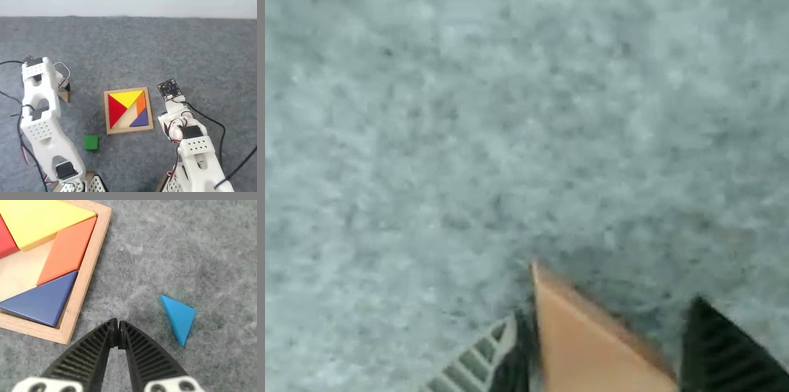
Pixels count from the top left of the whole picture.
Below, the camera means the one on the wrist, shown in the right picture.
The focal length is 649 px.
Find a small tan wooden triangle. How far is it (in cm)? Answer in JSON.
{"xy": [589, 382], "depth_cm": 11.8}
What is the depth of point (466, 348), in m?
0.110
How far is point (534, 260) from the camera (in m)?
0.124
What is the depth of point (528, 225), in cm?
12.1
